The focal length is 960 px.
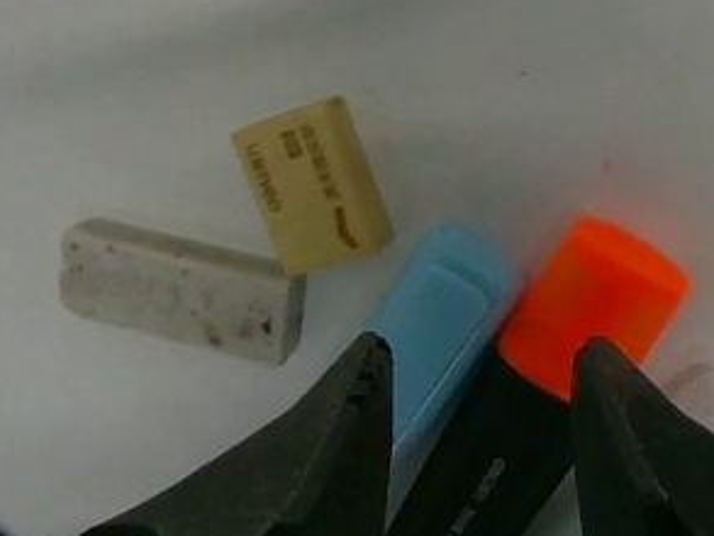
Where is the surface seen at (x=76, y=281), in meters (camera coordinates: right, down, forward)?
(-0.061, 0.003, 0.223)

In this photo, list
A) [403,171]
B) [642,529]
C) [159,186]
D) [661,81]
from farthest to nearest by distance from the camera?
[159,186] → [403,171] → [661,81] → [642,529]

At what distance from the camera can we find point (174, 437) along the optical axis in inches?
9.45

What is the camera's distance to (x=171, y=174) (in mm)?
217

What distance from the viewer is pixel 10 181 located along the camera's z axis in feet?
0.761

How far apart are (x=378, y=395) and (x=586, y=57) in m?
0.084

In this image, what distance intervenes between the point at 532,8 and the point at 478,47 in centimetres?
1.3

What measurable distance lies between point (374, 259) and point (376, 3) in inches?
2.10

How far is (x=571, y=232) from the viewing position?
182 mm

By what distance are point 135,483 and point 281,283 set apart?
0.076 metres

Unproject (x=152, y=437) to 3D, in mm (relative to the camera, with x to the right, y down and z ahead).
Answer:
(-48, 40, 242)

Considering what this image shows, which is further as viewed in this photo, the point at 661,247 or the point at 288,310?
the point at 288,310

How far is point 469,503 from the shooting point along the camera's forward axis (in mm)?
203

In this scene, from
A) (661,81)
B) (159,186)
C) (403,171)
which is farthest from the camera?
(159,186)

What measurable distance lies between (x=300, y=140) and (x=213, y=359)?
6.3cm

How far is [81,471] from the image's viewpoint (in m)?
0.253

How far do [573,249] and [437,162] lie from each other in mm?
34

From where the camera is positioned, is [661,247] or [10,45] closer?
[661,247]

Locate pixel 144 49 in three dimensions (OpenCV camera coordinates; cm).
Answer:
(-4.5, -4.7, 20.9)

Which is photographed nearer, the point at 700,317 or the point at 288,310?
the point at 700,317

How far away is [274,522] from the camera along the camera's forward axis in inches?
3.17

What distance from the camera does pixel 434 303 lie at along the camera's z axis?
18.9cm

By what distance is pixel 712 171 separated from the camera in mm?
176
